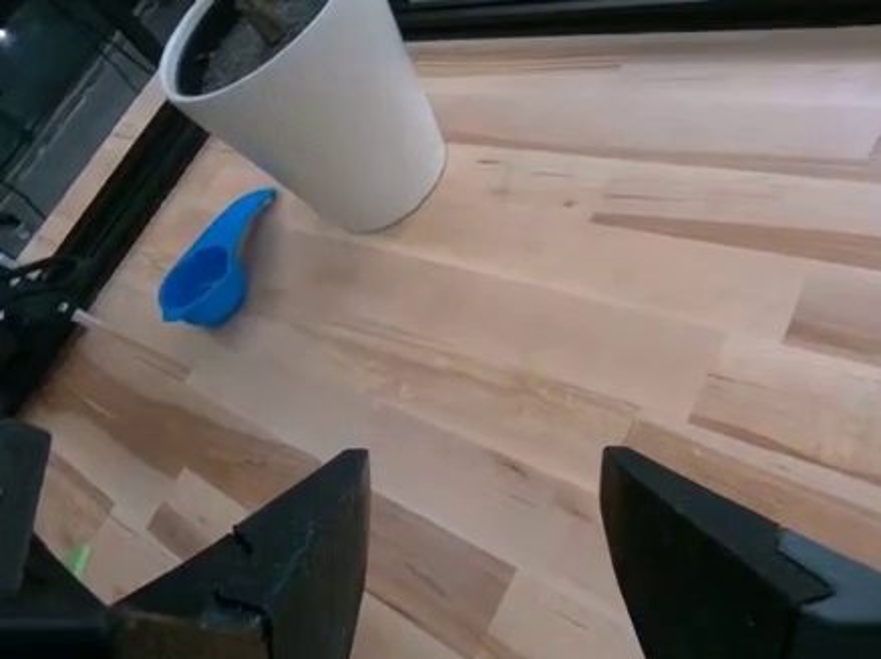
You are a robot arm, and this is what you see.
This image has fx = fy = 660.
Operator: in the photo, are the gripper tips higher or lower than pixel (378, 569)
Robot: The gripper tips are higher in the photo.
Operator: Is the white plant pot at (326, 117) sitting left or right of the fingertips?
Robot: Confirmed: left.
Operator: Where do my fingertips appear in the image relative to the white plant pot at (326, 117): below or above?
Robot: In the image, the fingertips are below the white plant pot at (326, 117).
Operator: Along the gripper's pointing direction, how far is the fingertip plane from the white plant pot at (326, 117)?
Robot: That'd be 27.0 cm.
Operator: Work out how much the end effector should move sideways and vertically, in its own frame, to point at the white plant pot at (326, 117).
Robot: Move 6.5 cm to the left and 5.7 cm up.
